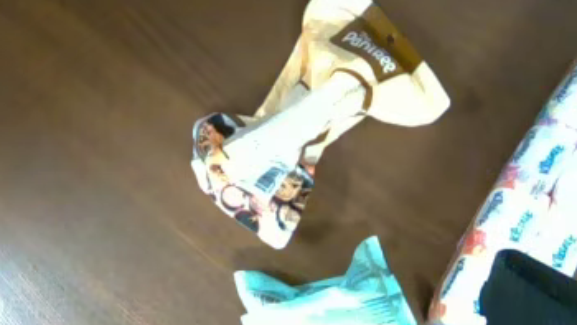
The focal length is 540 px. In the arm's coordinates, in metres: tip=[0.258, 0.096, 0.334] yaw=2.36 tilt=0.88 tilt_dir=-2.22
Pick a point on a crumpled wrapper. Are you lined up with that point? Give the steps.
Crumpled wrapper: pixel (314, 126)
Spot straight below the gripper: (289, 314)
Offset right in the picture ~ 0.025 m
Offset up in the picture ~ 0.141 m
Picture right, in the arm's axes = (cos(yaw), sin(yaw)) = (cos(2.36), sin(2.36)) = (-0.710, 0.704)
Picture up, in the arm's axes = (-sin(yaw), cos(yaw)) = (-0.704, -0.710)
Move = offset right * picture right + offset up * picture up = 0.025 * (-0.710, 0.704) + 0.141 * (-0.704, -0.710) = (-0.117, -0.083) m
Target = tip + move = (0.258, 0.096) + (-0.117, -0.083) = (0.141, 0.013) m
Distance to move = sqrt((-0.117)**2 + (-0.083)**2) = 0.143 m
Lined up (within 0.02 m)? 0.143 >= 0.02, so no
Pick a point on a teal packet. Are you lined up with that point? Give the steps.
Teal packet: pixel (330, 315)
Spot straight below the gripper: (289, 314)
Offset right in the picture ~ 0.028 m
Offset up in the picture ~ -0.001 m
Picture right, in the arm's axes = (cos(yaw), sin(yaw)) = (cos(2.36), sin(2.36)) = (-0.710, 0.704)
Picture up, in the arm's axes = (-sin(yaw), cos(yaw)) = (-0.704, -0.710)
Move = offset right * picture right + offset up * picture up = 0.028 * (-0.710, 0.704) + (-0.001) * (-0.704, -0.710) = (-0.019, 0.020) m
Target = tip + move = (0.258, 0.096) + (-0.019, 0.020) = (0.239, 0.116) m
Distance to move = sqrt((-0.019)**2 + 0.020**2) = 0.028 m
Lined up (within 0.02 m)? 0.028 >= 0.02, so no
